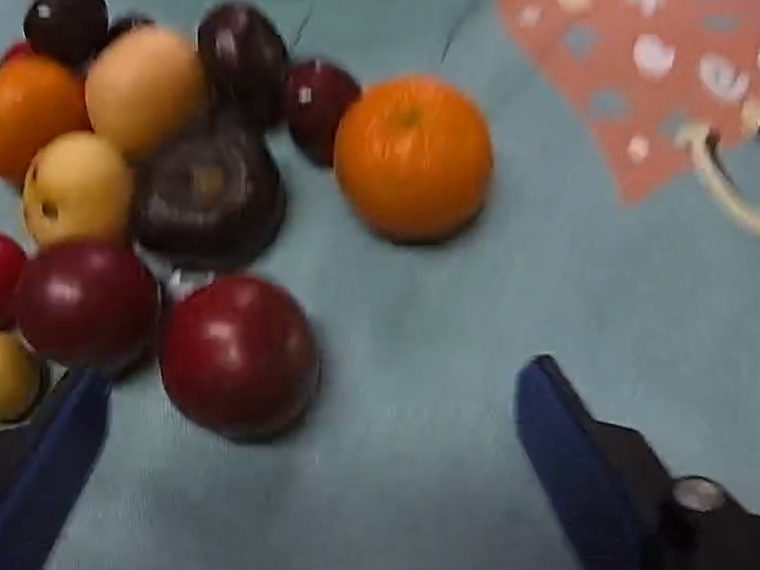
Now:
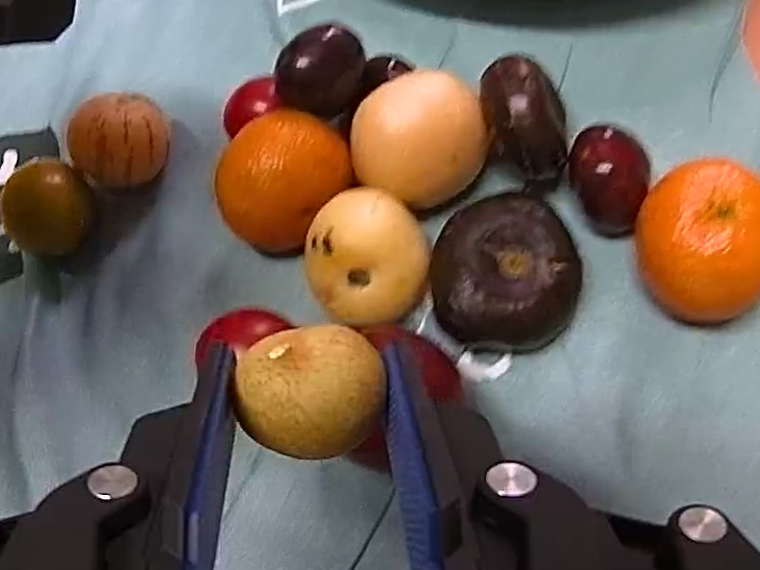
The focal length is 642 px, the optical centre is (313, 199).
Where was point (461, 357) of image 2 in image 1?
[171, 278]
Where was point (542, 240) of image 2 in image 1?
[239, 162]
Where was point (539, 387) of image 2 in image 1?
hidden
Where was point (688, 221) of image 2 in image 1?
[373, 131]
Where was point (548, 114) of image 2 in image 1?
[263, 55]
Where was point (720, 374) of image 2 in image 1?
[434, 293]
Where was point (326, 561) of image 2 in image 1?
hidden
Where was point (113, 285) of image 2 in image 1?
out of view
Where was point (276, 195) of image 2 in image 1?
[13, 128]
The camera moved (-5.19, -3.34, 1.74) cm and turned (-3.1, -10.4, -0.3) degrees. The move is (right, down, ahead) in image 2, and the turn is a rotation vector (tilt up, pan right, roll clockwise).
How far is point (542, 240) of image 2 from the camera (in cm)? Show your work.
In image 1: (239, 162)
Lens distortion: too large to triangulate
Depth ≈ 17.2 cm
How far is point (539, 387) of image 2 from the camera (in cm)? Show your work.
In image 1: hidden, so can't triangulate
Depth ≈ 17.0 cm
